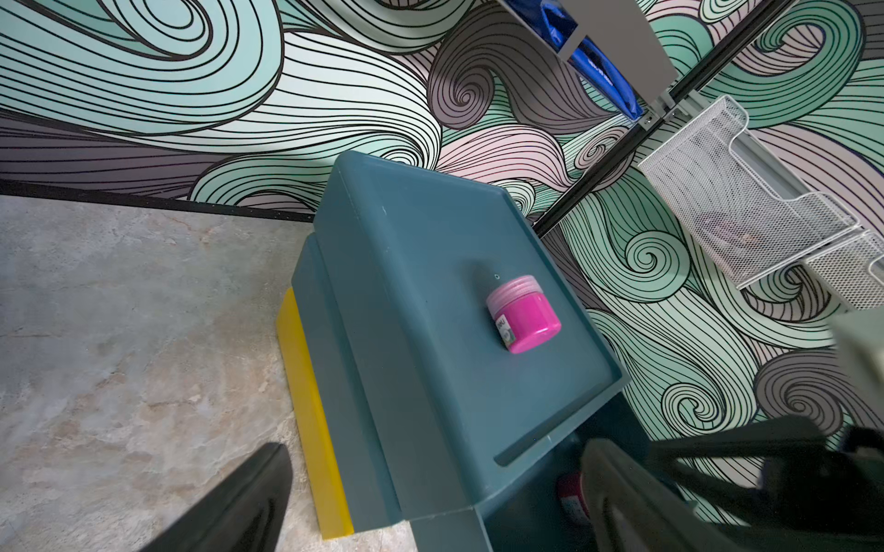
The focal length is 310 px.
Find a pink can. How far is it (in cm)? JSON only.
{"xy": [520, 309], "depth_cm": 19.2}
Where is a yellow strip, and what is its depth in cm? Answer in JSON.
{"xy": [336, 524], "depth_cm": 24.9}
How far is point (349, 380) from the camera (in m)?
0.223
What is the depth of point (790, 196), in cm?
49.1
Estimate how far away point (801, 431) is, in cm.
17.4
